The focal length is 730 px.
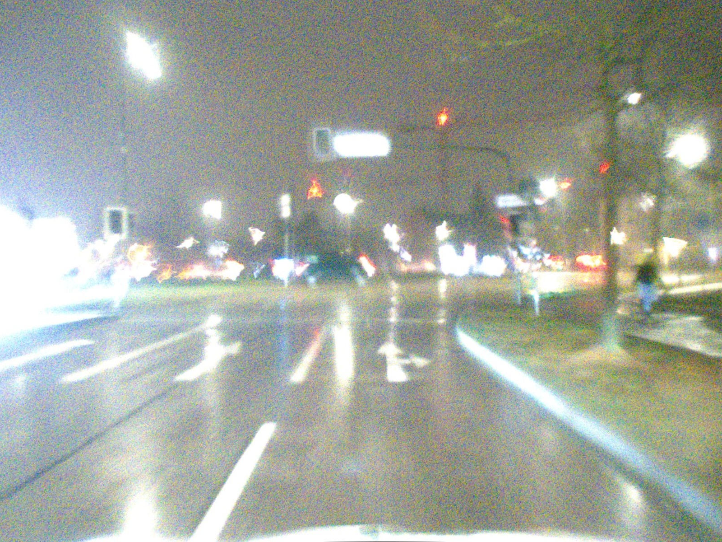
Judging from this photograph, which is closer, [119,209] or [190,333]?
[190,333]

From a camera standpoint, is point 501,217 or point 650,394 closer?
point 650,394

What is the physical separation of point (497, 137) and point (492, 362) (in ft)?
51.1

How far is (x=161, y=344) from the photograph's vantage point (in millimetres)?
14320

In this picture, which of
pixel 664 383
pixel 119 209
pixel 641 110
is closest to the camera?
pixel 664 383

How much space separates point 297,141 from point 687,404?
20433 millimetres

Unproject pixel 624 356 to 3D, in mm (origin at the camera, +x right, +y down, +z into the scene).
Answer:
(3722, 1145, 10197)

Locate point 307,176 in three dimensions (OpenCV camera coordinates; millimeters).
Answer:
(-1921, -3199, 25989)

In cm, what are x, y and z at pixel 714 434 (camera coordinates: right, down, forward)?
(289, 127, 589)

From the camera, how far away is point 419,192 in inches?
1032

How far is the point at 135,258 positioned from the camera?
2374 cm

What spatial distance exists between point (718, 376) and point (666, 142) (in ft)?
87.1

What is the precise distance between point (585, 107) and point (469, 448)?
6.78 m

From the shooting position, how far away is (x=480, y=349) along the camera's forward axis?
1325cm

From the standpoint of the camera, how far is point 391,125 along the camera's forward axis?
25957 mm

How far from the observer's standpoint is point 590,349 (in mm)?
11530

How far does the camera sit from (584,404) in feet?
24.5

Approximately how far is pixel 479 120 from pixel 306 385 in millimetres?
18228

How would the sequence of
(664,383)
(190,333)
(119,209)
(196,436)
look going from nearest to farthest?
(196,436)
(664,383)
(190,333)
(119,209)

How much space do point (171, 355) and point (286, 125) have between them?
1461 cm

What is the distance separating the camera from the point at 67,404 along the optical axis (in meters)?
8.36

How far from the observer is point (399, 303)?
2650 cm

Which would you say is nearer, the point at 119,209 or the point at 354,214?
the point at 119,209
